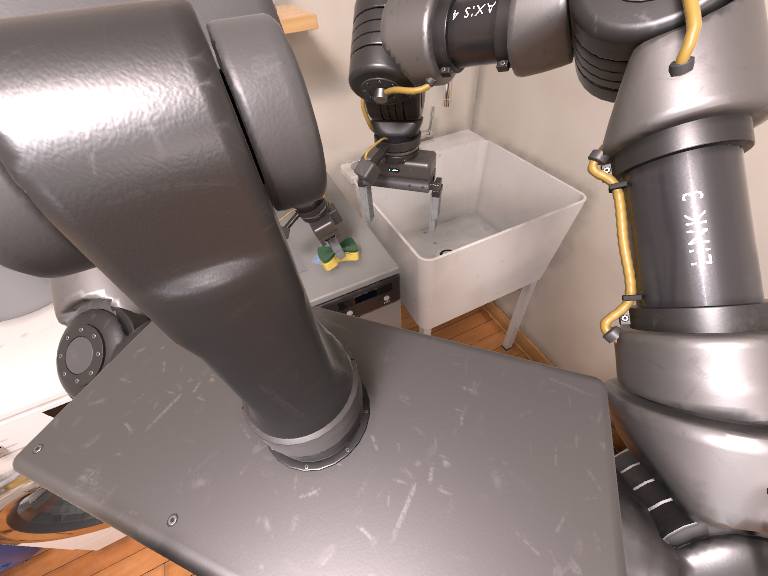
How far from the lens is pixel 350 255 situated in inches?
31.14

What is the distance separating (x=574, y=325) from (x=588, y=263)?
27.7 centimetres

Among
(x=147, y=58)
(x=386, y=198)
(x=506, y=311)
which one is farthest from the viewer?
(x=506, y=311)

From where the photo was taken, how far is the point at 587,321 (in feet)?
3.748

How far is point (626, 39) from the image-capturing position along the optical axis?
7.80 inches

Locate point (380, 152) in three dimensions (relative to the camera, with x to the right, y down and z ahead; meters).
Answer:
(-0.005, -0.190, 0.444)

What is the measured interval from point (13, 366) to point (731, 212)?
110.8 cm

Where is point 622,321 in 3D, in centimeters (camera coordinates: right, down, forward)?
(17.5, 2.5, 23.2)

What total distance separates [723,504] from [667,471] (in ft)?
0.077

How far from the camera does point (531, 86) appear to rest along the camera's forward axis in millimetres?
1005

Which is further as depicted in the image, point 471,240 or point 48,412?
point 471,240

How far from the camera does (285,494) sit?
0.583 feet

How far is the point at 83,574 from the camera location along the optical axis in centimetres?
109.0

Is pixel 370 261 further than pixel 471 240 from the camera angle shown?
No

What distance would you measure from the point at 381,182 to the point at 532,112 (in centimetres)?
82.5

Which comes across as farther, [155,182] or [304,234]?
[304,234]

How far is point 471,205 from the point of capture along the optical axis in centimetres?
139.5

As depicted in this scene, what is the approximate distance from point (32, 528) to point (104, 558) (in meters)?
0.455

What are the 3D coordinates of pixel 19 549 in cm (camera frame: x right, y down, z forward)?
(-122.5, 87.9, 106.5)

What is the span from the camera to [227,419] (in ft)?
0.684

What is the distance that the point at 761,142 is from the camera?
1.986 ft

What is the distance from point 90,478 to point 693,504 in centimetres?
34.8

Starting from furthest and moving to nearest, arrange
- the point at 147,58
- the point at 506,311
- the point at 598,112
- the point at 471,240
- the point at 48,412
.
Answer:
the point at 506,311 → the point at 471,240 → the point at 598,112 → the point at 48,412 → the point at 147,58
